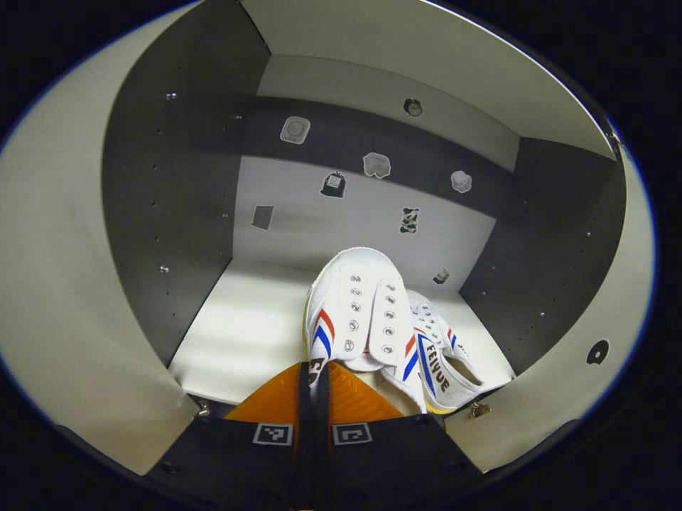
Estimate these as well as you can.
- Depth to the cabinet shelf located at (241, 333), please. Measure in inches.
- 9.2 inches or so.
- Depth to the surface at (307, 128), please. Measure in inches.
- 11.6 inches or so.
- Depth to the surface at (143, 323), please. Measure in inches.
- 4.8 inches or so.
